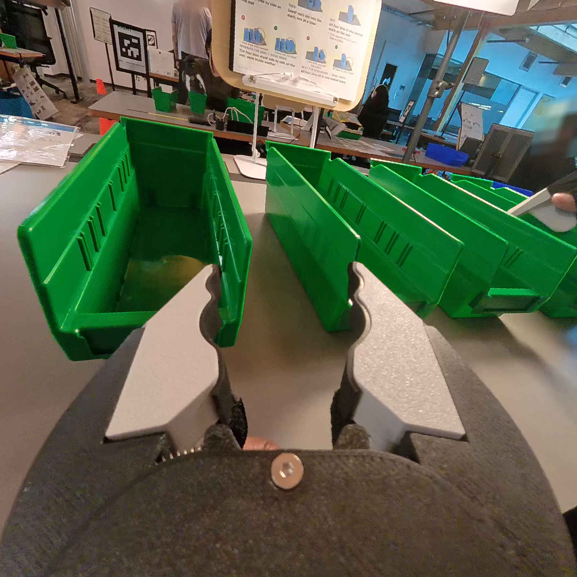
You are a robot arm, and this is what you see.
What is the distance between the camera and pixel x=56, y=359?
Roughly 17.7 cm.
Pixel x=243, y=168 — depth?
Roughly 58.5 cm.
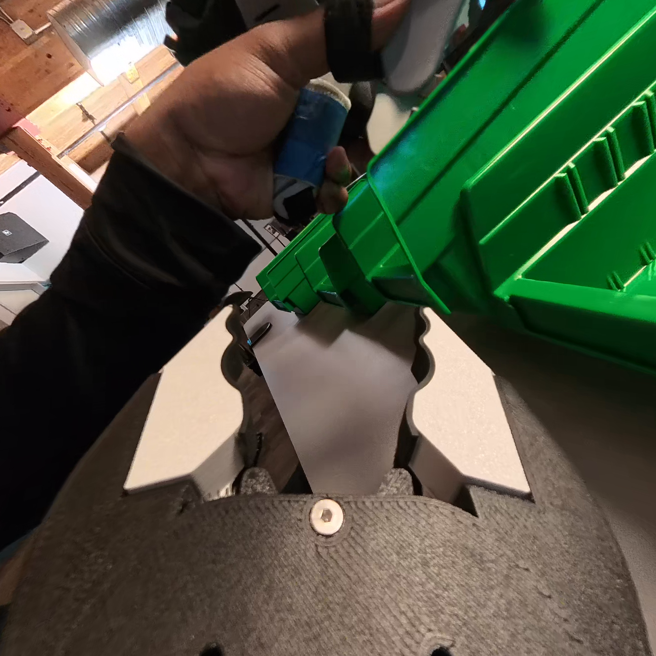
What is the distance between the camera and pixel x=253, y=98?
Roughly 13.8 cm.
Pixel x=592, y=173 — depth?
Roughly 12.7 cm.
